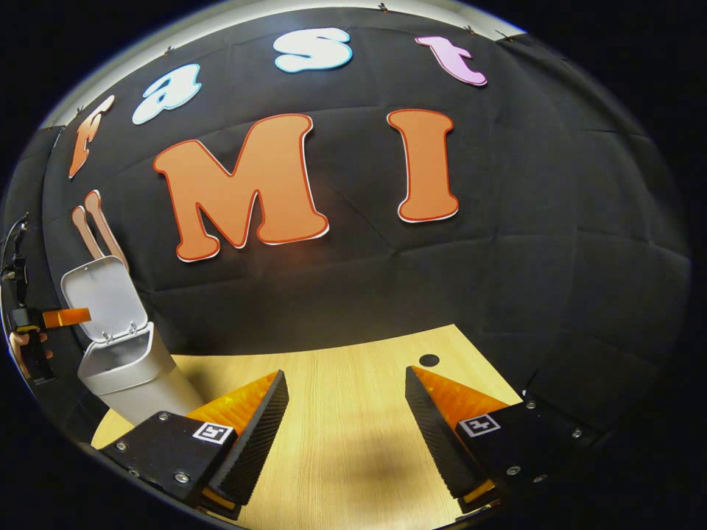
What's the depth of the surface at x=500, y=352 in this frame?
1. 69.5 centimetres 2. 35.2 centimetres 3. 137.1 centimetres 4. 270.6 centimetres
1. 69.5 centimetres

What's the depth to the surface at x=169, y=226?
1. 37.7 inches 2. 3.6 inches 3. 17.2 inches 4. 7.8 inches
3. 17.2 inches

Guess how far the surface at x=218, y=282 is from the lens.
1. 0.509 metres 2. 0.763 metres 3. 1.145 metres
1. 0.509 metres

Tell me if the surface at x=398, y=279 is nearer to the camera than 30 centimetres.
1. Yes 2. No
2. No

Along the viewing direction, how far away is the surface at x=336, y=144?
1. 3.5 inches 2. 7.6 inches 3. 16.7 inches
3. 16.7 inches

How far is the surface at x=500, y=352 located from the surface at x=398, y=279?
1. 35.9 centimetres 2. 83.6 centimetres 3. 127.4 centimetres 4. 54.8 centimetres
4. 54.8 centimetres

